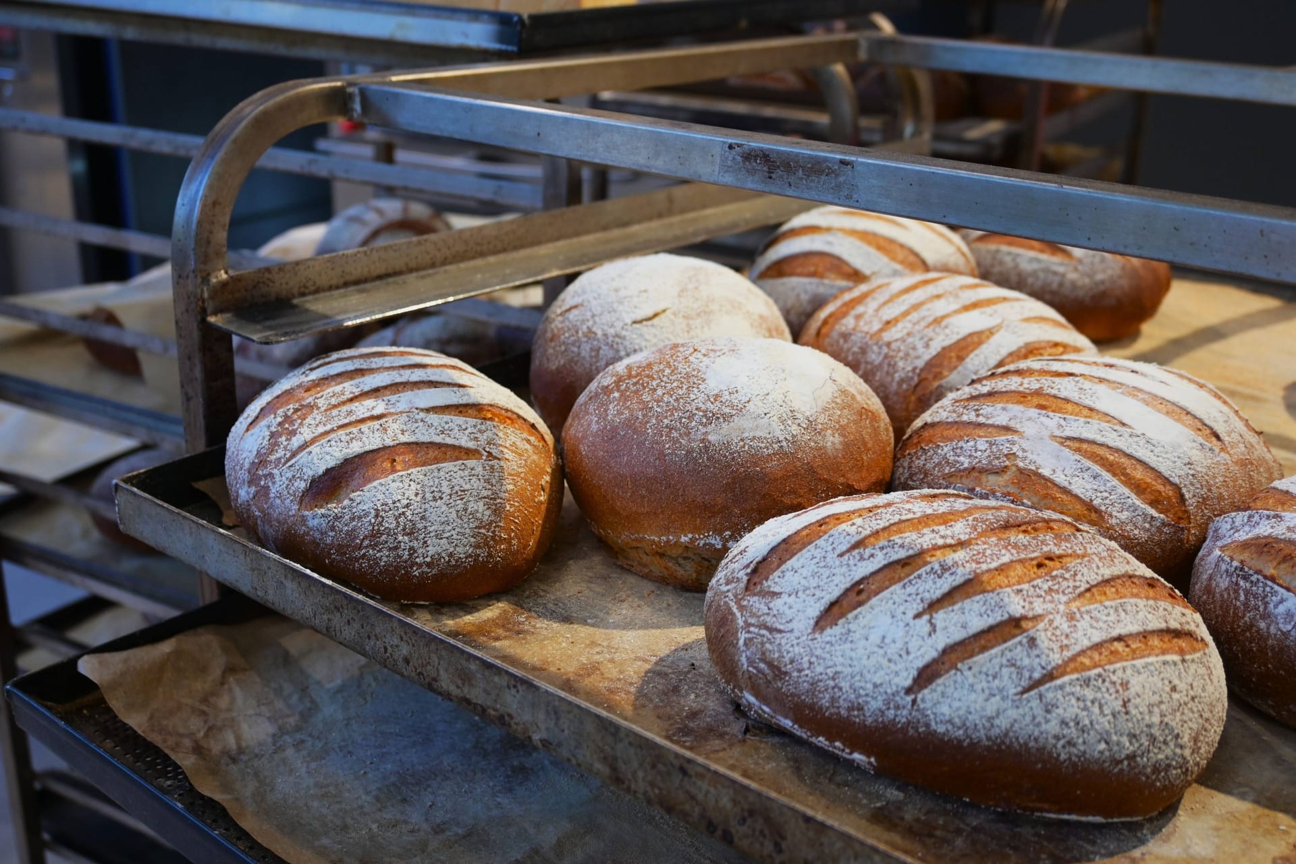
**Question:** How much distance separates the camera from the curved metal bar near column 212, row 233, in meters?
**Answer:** Roughly 0.979 metres.

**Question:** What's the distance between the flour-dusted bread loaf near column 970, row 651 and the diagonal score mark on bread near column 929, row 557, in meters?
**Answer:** ~0.052 metres

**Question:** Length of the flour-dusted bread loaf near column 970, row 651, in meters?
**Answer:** Looks like 0.247 metres.

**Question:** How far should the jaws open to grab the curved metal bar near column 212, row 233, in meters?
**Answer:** Around 0.031 metres, I'd say.

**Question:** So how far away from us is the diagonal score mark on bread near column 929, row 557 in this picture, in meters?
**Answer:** Approximately 0.807 metres.

